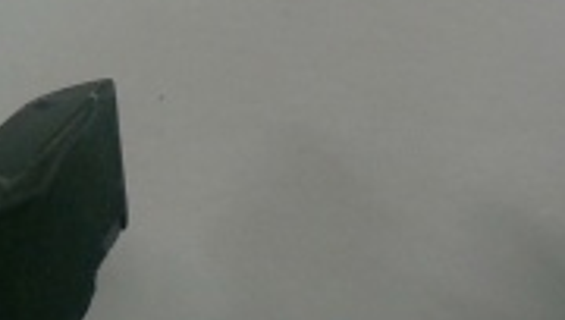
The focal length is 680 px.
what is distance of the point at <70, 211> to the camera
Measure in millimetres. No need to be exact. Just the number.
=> 81
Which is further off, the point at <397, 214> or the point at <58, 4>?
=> point at <58, 4>
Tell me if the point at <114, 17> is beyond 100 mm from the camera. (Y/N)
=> Y
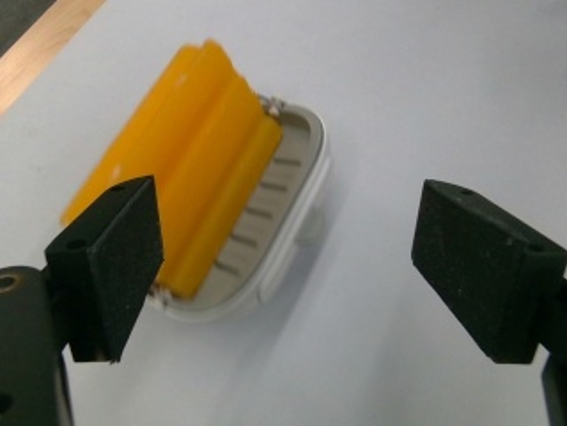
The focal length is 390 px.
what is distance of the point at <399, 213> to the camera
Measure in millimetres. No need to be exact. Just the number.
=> 247
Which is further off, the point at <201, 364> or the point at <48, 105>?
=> point at <48, 105>
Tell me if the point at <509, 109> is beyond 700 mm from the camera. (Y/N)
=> N
